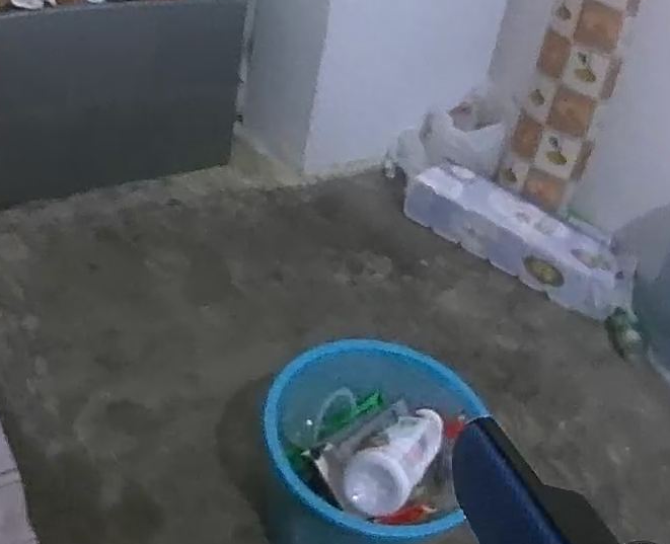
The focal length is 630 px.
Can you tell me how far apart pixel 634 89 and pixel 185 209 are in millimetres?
1048

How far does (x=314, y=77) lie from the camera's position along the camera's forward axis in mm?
1283

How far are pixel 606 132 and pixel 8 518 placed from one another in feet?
4.805

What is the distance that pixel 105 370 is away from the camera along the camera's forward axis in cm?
85.3

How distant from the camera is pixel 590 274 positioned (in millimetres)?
1180

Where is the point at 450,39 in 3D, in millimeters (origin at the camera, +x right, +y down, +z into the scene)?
(301, -561, 1438)

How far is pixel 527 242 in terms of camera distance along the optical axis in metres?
1.234

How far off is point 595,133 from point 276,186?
2.371ft

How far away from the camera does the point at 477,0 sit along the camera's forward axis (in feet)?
4.656

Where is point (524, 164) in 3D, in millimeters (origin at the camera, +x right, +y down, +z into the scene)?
(436, -236, 1354)

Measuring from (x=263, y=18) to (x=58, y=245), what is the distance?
695 mm

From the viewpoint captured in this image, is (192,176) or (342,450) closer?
(342,450)

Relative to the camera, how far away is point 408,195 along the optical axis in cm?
135.4

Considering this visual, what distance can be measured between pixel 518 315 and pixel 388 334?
296mm

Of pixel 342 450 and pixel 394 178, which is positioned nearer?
pixel 342 450

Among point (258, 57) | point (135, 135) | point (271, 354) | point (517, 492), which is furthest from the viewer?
point (258, 57)

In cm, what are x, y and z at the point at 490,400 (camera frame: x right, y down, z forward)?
(25.7, 20.6, 97.9)

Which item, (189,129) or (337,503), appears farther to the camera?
(189,129)

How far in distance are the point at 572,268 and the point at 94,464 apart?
0.948m

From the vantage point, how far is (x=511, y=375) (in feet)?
3.402

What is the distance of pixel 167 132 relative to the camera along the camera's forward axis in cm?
123.5

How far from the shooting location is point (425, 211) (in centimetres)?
134.8

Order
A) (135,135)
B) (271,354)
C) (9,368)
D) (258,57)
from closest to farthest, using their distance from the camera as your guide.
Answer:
(9,368)
(271,354)
(135,135)
(258,57)
